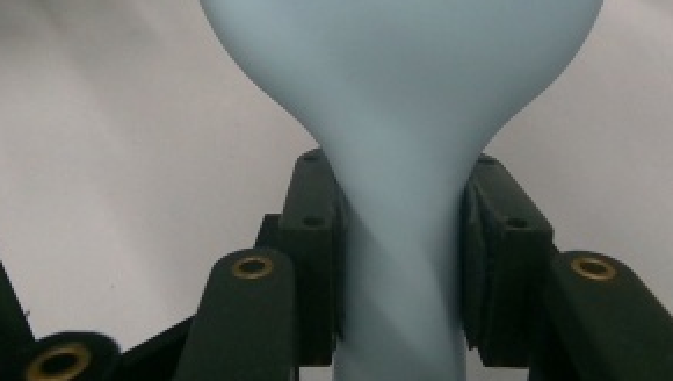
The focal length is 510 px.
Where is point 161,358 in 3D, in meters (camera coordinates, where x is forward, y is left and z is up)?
(0.066, 0.022, -0.022)

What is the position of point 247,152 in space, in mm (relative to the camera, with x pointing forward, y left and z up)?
(193, 34, 15)

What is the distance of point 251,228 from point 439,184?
0.352 ft

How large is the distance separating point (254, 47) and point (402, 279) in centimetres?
4.4

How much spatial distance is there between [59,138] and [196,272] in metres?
0.093

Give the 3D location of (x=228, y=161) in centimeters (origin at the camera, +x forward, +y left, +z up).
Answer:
(19.3, 4.1, 1.1)

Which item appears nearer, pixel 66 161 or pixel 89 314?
pixel 89 314

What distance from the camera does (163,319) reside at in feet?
0.551

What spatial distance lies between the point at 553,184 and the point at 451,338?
0.099 m

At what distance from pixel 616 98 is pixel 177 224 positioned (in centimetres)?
16.4

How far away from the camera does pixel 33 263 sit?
18.7 centimetres

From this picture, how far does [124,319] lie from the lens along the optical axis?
0.559ft

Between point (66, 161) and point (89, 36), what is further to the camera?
point (89, 36)

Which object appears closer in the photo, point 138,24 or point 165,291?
point 165,291

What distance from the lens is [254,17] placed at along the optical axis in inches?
2.68

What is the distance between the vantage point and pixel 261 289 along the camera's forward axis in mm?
67

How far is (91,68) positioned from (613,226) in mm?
222

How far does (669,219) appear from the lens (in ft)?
0.503

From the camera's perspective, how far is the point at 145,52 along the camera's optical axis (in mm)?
229

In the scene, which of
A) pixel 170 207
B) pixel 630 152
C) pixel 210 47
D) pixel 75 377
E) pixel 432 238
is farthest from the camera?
pixel 210 47

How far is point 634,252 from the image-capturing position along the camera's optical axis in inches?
5.92

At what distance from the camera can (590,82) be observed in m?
0.181

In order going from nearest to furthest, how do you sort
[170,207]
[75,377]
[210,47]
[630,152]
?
[75,377]
[630,152]
[170,207]
[210,47]
